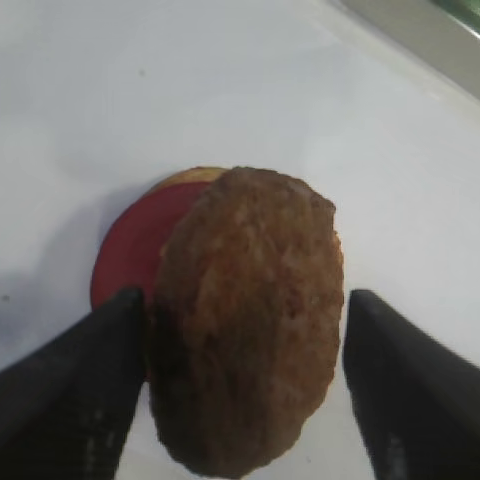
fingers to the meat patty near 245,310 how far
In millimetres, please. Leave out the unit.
10

